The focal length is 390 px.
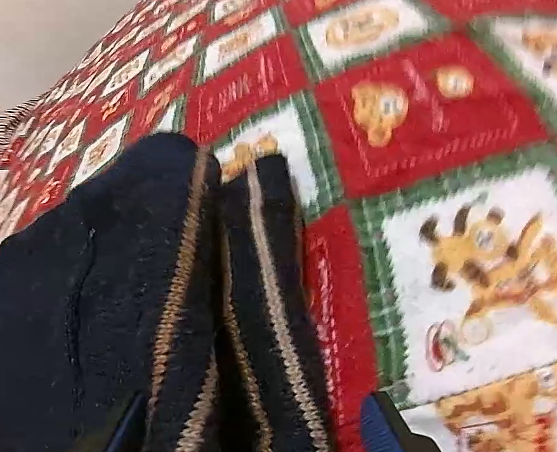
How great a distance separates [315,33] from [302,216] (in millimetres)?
159

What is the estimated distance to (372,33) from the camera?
21.7 centimetres

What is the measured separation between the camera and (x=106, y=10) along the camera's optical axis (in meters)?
1.448

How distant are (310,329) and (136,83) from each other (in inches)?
16.63

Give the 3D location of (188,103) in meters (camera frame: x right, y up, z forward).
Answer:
(-0.069, 0.099, 0.294)

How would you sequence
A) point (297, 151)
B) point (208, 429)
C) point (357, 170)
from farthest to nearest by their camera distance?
point (297, 151) > point (357, 170) > point (208, 429)

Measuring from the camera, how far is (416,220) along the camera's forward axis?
140 millimetres

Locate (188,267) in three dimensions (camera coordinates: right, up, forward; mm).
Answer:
(-31, -14, 132)

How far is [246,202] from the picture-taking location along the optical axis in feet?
0.532

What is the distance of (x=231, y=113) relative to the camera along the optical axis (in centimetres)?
24.6

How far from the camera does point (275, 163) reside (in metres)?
0.176

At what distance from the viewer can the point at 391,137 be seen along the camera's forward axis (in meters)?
0.166

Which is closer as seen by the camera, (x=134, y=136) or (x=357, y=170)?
(x=357, y=170)

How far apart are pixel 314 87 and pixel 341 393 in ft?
0.535

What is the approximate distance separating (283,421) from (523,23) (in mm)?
231

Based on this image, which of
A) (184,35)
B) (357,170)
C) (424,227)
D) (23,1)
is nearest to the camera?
(424,227)

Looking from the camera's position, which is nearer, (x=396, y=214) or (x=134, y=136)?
(x=396, y=214)

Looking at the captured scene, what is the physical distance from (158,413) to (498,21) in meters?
0.248

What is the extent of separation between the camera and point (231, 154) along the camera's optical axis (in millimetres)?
220

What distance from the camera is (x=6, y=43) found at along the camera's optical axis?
1307 mm

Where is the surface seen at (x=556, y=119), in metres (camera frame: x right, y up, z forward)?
(0.117, 0.051, 0.131)

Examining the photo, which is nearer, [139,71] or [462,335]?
[462,335]

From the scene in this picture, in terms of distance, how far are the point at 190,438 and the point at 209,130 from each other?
200mm
